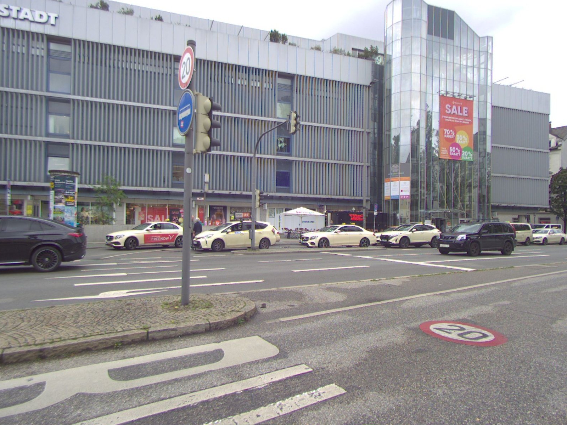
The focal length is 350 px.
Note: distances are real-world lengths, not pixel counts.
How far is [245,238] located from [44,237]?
33.3ft

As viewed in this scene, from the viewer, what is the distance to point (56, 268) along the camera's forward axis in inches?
387

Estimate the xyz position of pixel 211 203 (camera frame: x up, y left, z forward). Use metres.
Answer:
(0.99, 8.14, 38.95)

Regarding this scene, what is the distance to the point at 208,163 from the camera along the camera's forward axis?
36.7 m

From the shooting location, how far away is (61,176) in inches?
742

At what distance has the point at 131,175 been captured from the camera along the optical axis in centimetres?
3391

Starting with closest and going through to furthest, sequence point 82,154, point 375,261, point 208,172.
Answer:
point 375,261, point 82,154, point 208,172

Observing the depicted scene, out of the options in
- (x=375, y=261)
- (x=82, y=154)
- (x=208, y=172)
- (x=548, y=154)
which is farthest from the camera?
(x=548, y=154)

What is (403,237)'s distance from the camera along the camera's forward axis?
928 inches

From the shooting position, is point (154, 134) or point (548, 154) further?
point (548, 154)

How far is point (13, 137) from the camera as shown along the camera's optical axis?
30241 mm

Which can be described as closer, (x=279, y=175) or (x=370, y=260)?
(x=370, y=260)

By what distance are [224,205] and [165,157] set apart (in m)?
8.33

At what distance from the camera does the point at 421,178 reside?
39131 mm

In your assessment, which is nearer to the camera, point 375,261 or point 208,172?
point 375,261

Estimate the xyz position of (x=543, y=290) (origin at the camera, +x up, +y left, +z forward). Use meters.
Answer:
(-1.49, -5.17, 7.23)

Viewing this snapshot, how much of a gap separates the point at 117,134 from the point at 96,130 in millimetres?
1935

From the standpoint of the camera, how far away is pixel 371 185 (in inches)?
1722

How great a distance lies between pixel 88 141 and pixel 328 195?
2564cm

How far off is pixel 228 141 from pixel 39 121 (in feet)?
58.2

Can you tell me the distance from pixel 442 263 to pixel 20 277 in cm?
1269

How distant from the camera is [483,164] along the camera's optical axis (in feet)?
139

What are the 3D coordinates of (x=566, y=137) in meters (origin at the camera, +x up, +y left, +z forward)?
(12.98, -50.60, 65.51)
